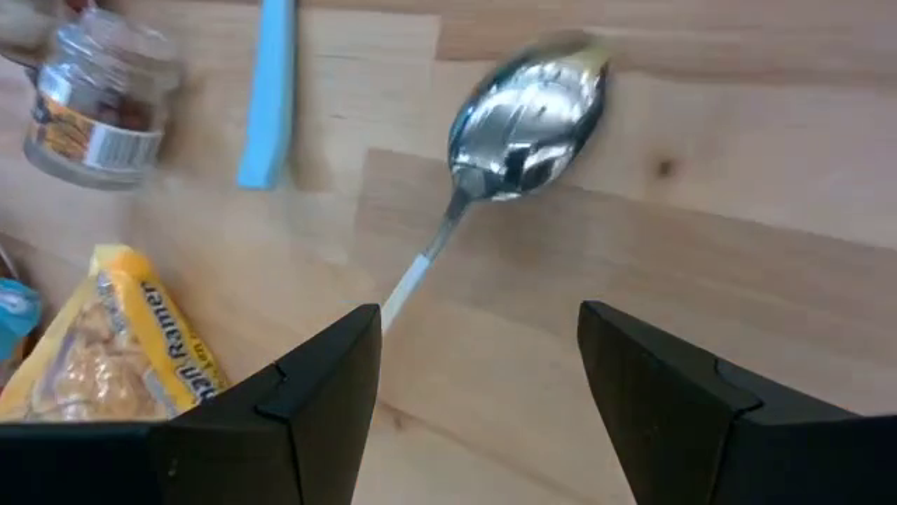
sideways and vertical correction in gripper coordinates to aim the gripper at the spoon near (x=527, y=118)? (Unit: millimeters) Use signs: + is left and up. [-11, 45]
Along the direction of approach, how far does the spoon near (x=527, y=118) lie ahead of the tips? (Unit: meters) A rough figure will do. 0.03
